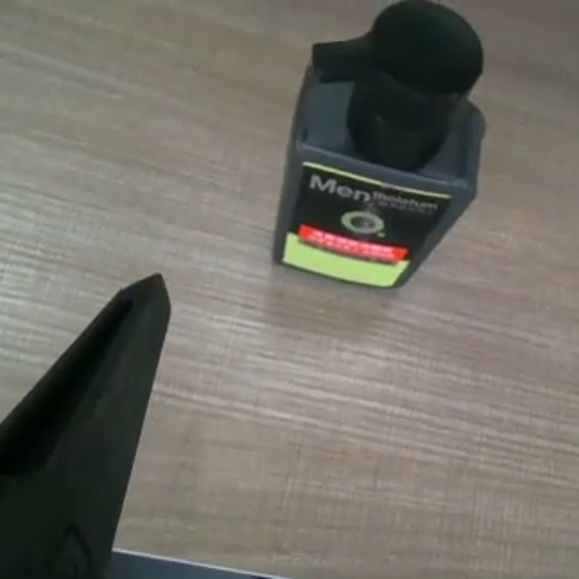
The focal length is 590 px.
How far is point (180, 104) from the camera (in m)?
0.292
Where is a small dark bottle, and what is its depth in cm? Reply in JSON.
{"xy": [380, 172], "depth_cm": 18.2}
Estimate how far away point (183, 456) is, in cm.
24.7
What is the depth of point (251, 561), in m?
0.242
